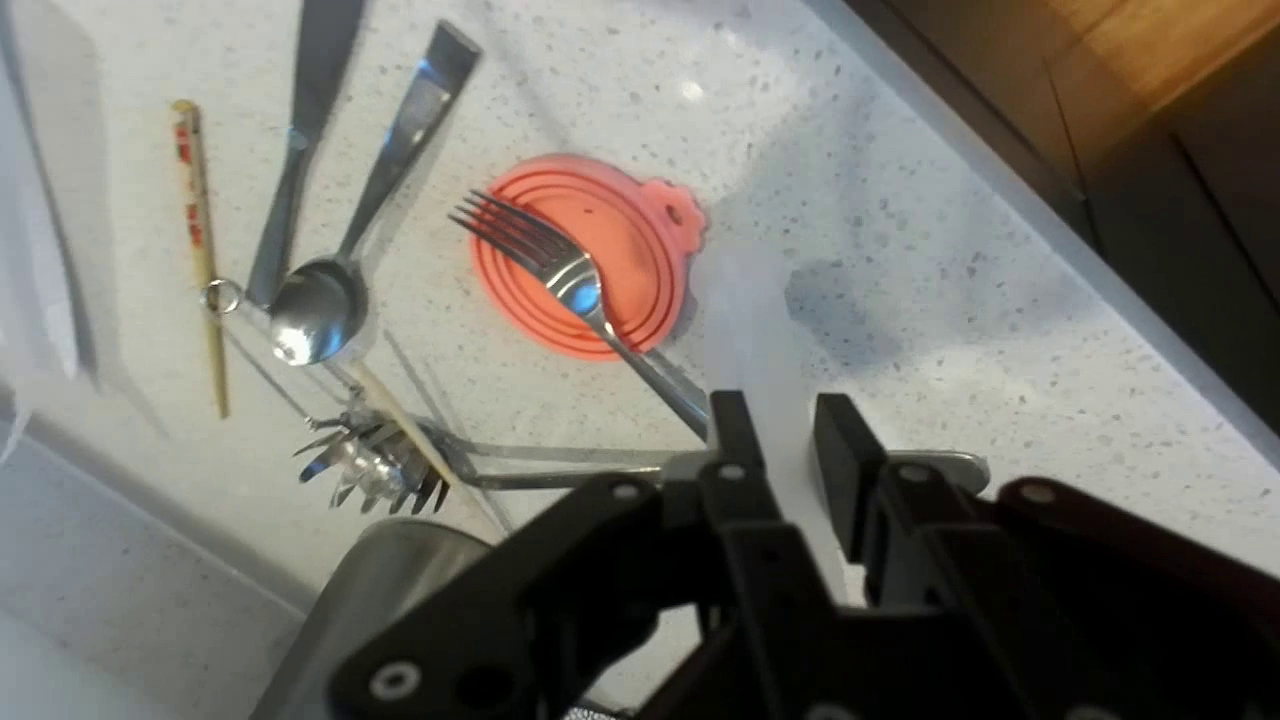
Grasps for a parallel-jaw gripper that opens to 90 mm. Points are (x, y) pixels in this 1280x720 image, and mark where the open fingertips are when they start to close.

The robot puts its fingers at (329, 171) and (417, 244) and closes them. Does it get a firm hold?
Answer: Yes

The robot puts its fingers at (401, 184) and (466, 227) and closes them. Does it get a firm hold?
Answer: No

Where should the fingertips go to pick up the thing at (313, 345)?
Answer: [[348, 181], [411, 225]]

